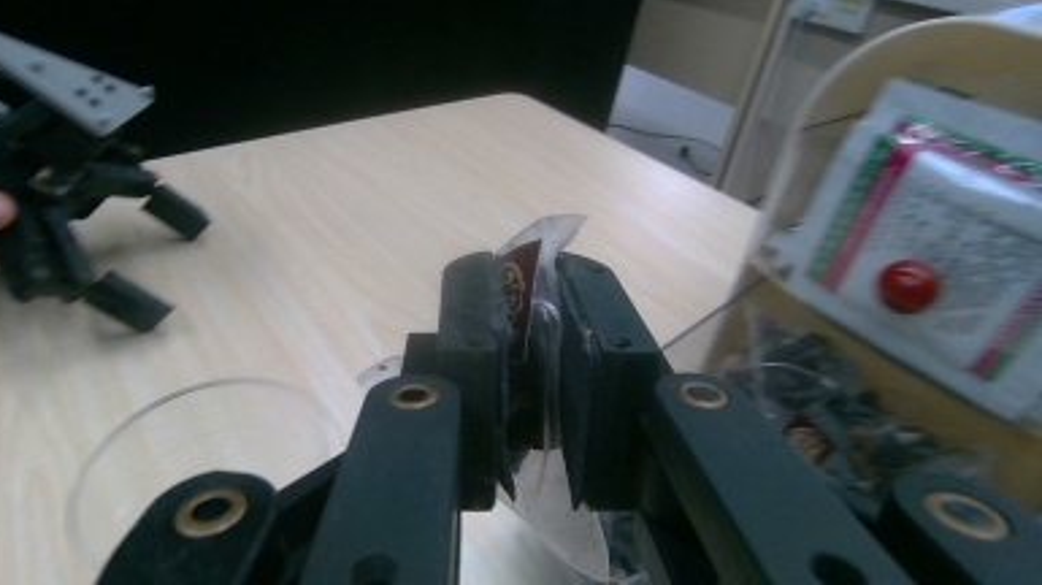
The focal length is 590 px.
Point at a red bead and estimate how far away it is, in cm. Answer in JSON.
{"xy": [908, 280], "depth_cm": 18.5}
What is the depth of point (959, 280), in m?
0.181
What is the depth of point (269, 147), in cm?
52.8
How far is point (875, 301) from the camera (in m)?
0.203
